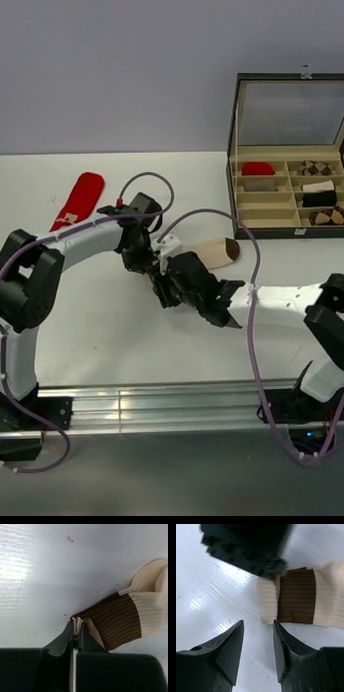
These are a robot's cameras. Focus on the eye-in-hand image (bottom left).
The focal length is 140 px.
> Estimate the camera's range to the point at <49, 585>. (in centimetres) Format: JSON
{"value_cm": 12.9}
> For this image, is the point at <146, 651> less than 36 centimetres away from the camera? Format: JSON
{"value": true}
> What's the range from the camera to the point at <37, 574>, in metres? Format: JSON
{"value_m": 0.121}
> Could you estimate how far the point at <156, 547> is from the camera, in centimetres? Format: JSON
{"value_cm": 12.8}
